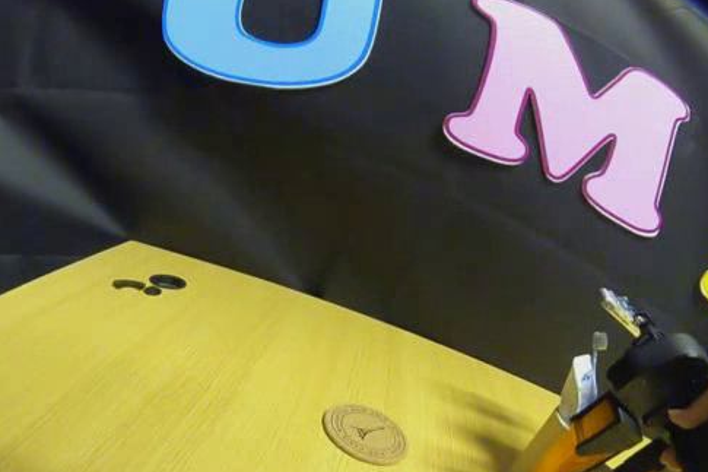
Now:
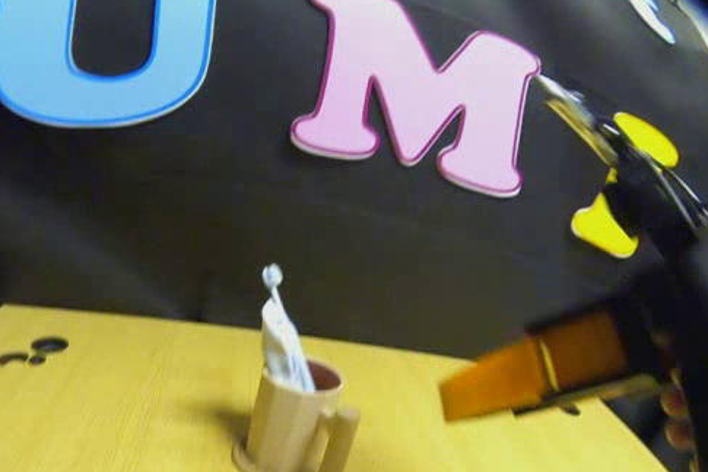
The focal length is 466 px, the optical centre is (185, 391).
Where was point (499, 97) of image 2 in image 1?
[650, 134]
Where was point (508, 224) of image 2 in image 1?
[641, 266]
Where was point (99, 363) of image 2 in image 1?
[212, 307]
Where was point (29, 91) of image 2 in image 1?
[197, 43]
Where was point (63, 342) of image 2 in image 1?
[181, 282]
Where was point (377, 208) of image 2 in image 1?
[517, 219]
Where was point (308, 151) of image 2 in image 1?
[459, 147]
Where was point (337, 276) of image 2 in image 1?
[464, 280]
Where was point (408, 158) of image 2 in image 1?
[555, 175]
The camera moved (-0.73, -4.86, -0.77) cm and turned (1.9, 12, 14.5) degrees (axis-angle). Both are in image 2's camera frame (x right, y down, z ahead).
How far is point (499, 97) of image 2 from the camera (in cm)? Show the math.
In image 1: (650, 134)
Lens distortion: too large to triangulate
Estimated depth ≈ 41.3 cm
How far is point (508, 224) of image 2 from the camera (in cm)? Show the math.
In image 1: (641, 266)
Lens distortion: too large to triangulate
Estimated depth ≈ 55.3 cm
